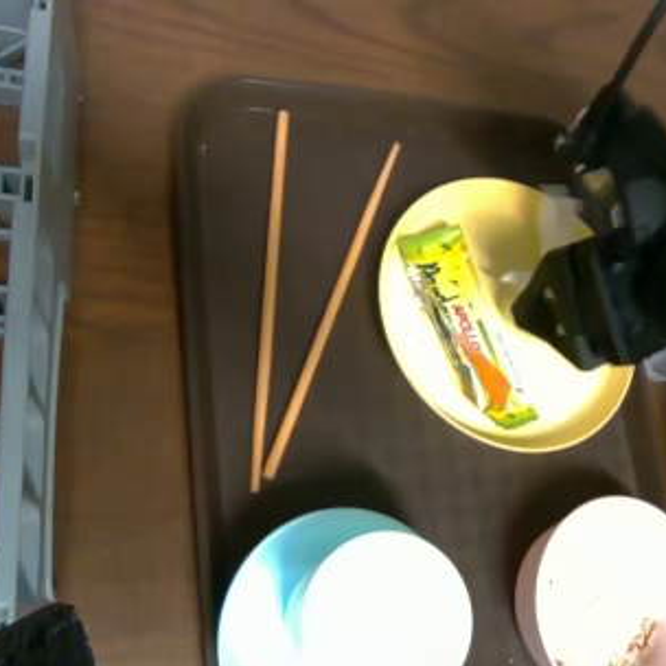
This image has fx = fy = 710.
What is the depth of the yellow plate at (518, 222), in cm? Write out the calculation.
Real size: about 18.3 cm
Opposite edges: (457, 183), (539, 449)
Apparent size = sqrt((539 - 457)^2 + (449 - 183)^2) = 278 px
Distance = focal length * real size / apparent size = 710 * 18.3 / 278 = 46.7 cm
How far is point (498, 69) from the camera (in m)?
0.54
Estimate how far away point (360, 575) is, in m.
0.32
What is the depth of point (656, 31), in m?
0.62
